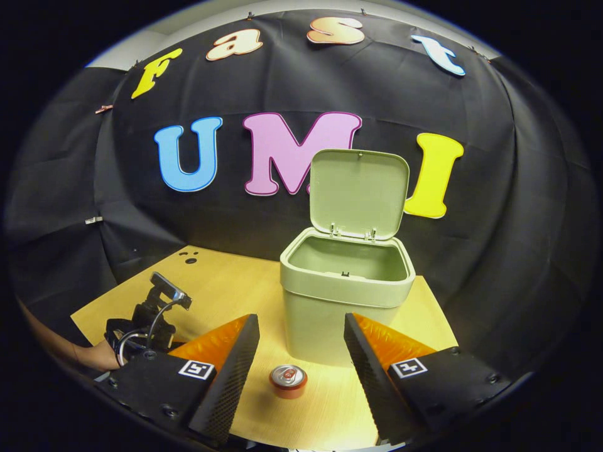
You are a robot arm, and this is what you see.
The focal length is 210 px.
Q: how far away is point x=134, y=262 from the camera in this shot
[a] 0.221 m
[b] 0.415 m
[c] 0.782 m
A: [c] 0.782 m
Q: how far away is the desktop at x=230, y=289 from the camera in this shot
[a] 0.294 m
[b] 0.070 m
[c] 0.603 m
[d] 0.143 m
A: [c] 0.603 m
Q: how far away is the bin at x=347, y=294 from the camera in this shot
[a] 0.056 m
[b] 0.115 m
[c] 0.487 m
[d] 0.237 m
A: [d] 0.237 m
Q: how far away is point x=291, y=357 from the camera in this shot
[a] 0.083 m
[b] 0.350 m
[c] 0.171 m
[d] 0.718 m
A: [b] 0.350 m
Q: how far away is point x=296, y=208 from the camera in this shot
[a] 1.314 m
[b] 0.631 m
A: [b] 0.631 m
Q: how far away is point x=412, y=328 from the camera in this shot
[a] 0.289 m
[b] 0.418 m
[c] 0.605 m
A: [b] 0.418 m
